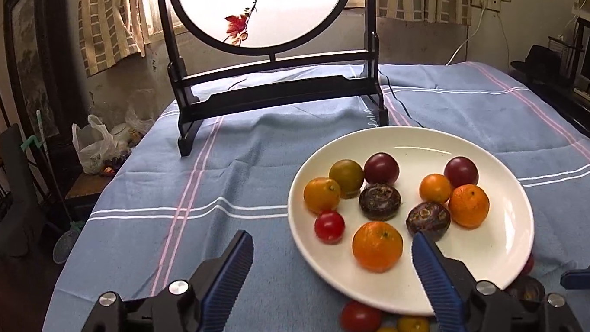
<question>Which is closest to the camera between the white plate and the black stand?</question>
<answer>The white plate</answer>
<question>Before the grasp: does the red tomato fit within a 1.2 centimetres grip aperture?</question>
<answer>No</answer>
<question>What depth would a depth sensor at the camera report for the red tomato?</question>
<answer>23.5 centimetres</answer>
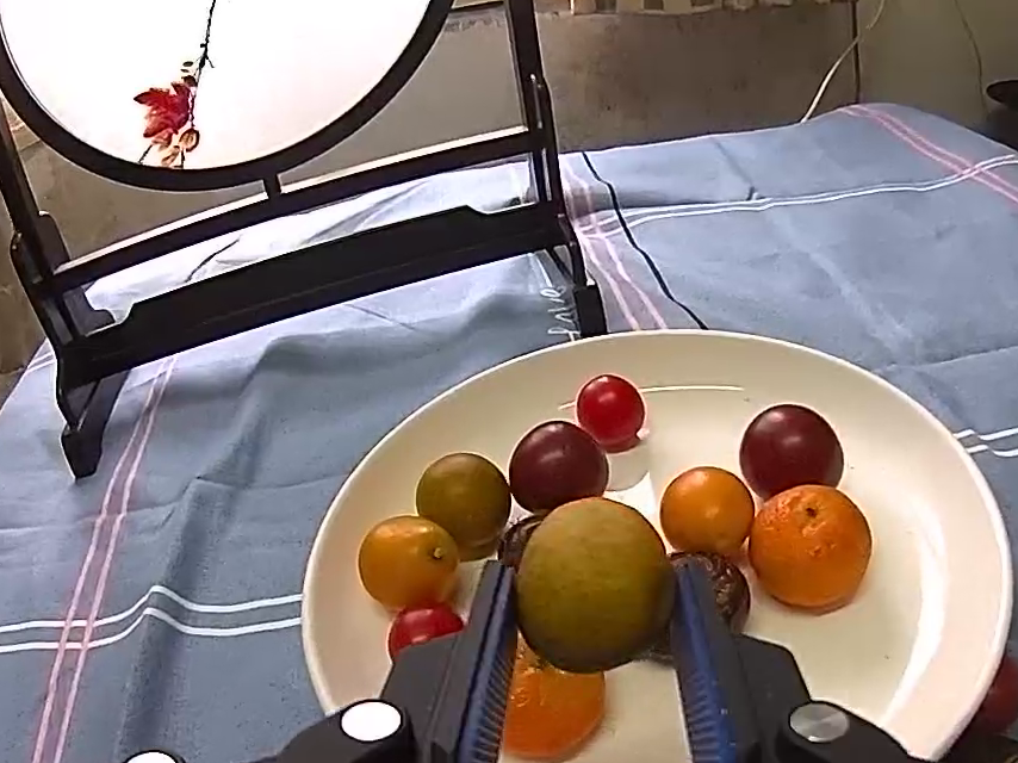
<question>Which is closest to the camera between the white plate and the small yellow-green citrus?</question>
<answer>The small yellow-green citrus</answer>
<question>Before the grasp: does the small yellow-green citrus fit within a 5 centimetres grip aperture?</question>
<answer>Yes</answer>
